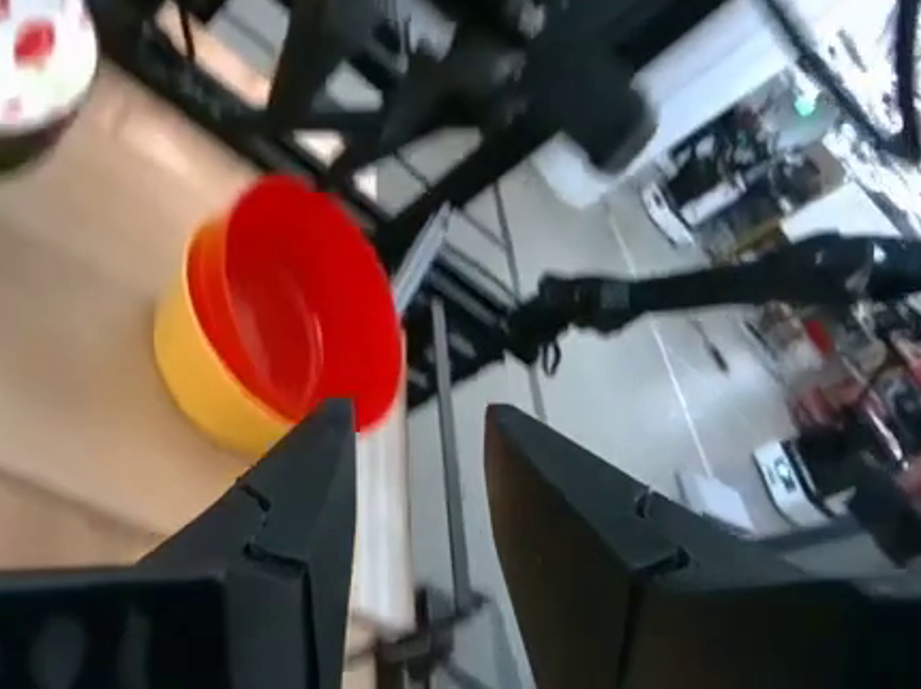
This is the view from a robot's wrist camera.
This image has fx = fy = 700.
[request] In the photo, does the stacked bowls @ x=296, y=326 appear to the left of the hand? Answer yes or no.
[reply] Yes.
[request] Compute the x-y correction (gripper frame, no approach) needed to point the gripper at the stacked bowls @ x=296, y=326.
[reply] 4.7 cm to the left, 7.5 cm down.
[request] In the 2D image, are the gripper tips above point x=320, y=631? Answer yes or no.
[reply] Yes.
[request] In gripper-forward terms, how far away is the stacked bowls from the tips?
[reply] 23.8 cm.
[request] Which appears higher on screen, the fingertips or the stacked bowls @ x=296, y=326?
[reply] The stacked bowls @ x=296, y=326.
